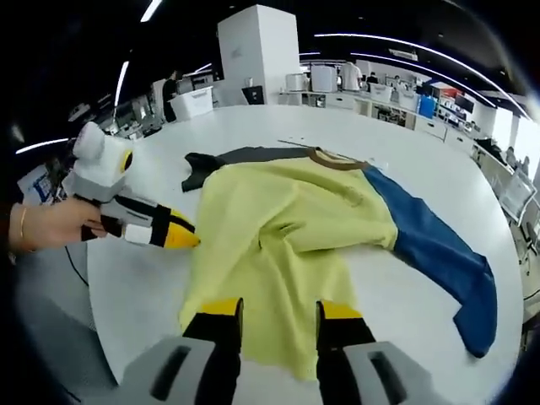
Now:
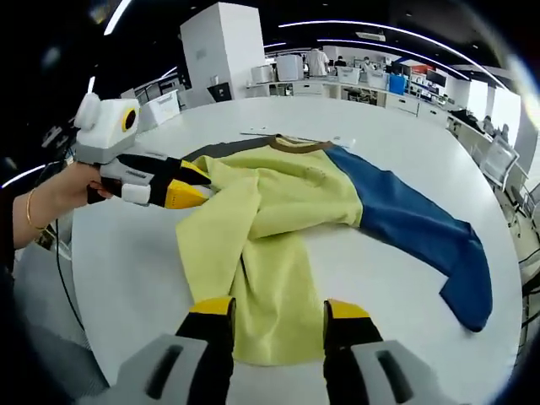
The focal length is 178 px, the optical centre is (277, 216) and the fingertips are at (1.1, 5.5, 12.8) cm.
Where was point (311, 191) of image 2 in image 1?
[350, 210]
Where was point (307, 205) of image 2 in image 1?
[346, 223]
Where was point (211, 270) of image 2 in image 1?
[247, 278]
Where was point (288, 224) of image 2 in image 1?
[331, 240]
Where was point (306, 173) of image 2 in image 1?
[345, 191]
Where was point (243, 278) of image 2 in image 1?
[286, 290]
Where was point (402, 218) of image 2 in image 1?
[429, 246]
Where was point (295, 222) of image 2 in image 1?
[335, 239]
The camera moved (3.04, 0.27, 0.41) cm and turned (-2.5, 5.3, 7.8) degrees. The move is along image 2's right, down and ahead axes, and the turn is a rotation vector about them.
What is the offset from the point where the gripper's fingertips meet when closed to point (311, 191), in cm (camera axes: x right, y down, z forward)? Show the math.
Same point in image 1: (350, 210)
Lens distortion: too large to triangulate
Depth ≈ 23.5 cm
Right of the camera ≈ 4.7 cm
Down from the camera ≈ -3.3 cm
From the fingertips = (right, down, depth) - fingertips = (4.7, -3.3, 23.5) - (1.1, 5.5, 12.8) = (3.6, -8.8, 10.7) cm
Between the fingers? no
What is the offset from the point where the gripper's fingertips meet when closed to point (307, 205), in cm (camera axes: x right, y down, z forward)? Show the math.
Same point in image 1: (346, 223)
Lens distortion: too large to triangulate
Depth ≈ 19.3 cm
Right of the camera = (x - centre x) * depth / focal length = (307 - 277) * 19.3 / 178 = 3.3 cm
Down from the camera = (y - centre y) * depth / focal length = (205 - 216) * 19.3 / 178 = -1.2 cm
From the fingertips = (right, down, depth) - fingertips = (3.3, -1.2, 19.3) - (1.1, 5.5, 12.8) = (2.2, -6.7, 6.5) cm
Between the fingers? no
